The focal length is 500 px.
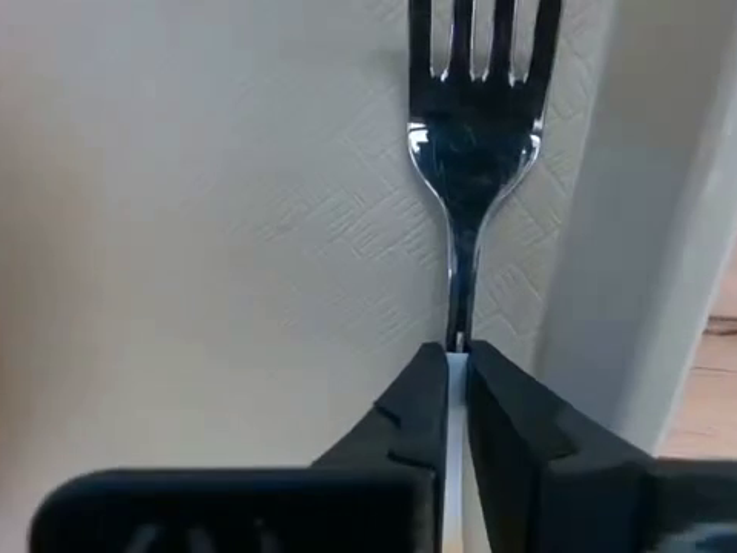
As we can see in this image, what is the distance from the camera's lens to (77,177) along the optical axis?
0.107 m

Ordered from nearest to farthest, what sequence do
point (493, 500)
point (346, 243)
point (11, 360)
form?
point (493, 500)
point (346, 243)
point (11, 360)

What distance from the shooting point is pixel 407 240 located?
10.1 centimetres

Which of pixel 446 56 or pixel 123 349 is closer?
pixel 446 56

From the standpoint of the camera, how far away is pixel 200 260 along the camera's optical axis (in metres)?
0.110

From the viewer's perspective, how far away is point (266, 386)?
0.390ft

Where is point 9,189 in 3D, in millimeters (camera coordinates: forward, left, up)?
(111, 75, 18)

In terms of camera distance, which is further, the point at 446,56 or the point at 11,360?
the point at 11,360

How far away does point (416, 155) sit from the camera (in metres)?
0.094

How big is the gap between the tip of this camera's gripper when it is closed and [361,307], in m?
0.024

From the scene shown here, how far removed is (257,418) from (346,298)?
0.040m

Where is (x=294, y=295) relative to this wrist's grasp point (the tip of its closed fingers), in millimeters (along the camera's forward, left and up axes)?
(2, 36, 14)

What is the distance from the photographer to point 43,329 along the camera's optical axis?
12.2 centimetres

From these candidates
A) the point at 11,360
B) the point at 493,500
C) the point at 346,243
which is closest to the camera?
the point at 493,500

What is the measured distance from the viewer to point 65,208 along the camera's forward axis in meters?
0.110

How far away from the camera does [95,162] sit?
10.6 centimetres

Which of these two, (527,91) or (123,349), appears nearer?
(527,91)

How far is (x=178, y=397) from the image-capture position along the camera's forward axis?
0.406ft

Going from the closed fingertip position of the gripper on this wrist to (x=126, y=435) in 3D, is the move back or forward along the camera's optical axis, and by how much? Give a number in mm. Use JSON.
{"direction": "forward", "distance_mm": 23}

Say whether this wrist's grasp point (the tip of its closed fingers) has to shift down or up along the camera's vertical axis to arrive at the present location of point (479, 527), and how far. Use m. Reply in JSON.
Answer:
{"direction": "down", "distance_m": 0.043}

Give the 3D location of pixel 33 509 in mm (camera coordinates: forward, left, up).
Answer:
(145, 92, -64)

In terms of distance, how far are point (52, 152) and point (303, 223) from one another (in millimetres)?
53

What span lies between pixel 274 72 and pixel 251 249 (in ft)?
0.116

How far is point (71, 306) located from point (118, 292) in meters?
0.013

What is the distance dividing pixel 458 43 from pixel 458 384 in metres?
0.063

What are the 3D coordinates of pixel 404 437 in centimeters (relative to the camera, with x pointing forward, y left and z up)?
(6.5, -0.5, -2.1)
